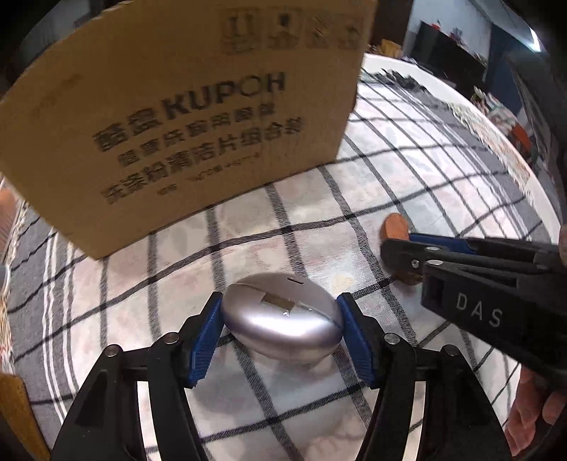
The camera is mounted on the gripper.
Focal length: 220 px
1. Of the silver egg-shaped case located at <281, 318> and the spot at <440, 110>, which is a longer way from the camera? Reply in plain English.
Between the spot at <440, 110> and the silver egg-shaped case located at <281, 318>, the one that lies farther from the camera is the spot at <440, 110>.
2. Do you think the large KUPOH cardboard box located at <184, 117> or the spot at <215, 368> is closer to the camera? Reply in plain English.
In the comparison between the large KUPOH cardboard box located at <184, 117> and the spot at <215, 368>, the closer to the camera is the large KUPOH cardboard box located at <184, 117>.
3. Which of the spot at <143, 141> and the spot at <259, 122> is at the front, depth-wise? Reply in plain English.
Of the spot at <143, 141> and the spot at <259, 122>, the camera is closer to the spot at <143, 141>.
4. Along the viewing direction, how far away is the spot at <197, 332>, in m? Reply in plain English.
Looking through the camera, the spot at <197, 332> is about 0.081 m away.
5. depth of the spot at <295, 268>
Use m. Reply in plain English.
The image puts the spot at <295, 268> at a depth of 0.143 m.
